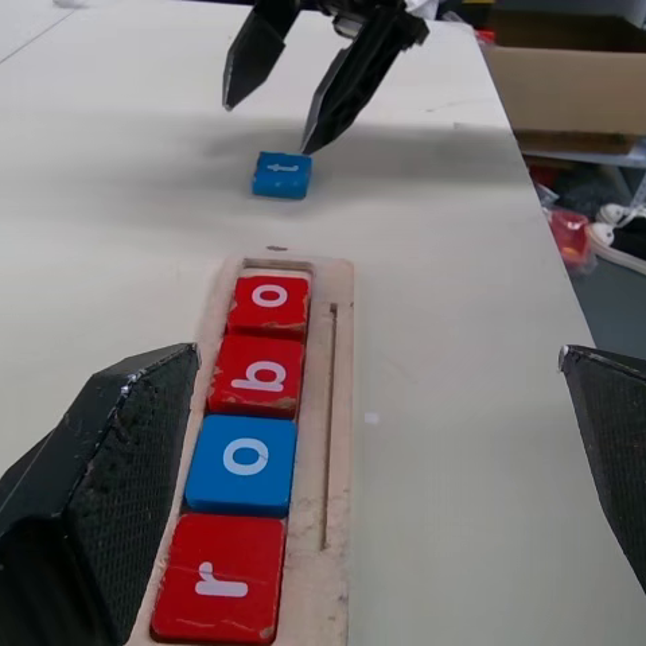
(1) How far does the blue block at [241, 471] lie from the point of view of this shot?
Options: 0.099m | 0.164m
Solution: 0.164m
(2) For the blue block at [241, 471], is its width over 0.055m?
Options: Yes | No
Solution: No
